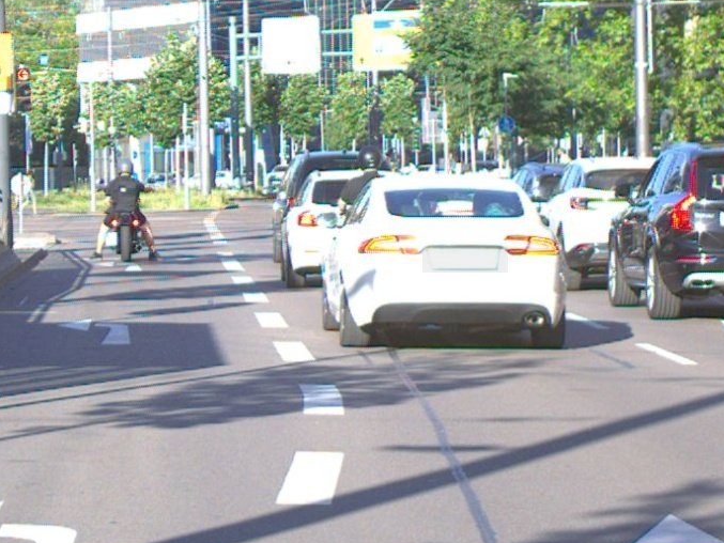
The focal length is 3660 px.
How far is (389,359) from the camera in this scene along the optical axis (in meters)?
28.2

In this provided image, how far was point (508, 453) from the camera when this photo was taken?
1978cm

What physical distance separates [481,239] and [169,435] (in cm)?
965

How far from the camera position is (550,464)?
752 inches

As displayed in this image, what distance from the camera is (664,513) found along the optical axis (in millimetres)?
16387

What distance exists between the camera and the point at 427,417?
2219cm

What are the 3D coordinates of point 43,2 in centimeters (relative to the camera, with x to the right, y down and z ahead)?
(-529, -444, 6064)

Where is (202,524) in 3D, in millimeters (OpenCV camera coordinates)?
(-678, 1073, 15648)

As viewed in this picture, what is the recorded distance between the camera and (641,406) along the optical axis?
2323cm

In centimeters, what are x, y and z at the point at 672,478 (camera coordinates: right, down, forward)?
(153, 102, 1827)

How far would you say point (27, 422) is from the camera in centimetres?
2131

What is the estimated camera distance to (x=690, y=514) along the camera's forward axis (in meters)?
16.4

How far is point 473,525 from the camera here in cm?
1586
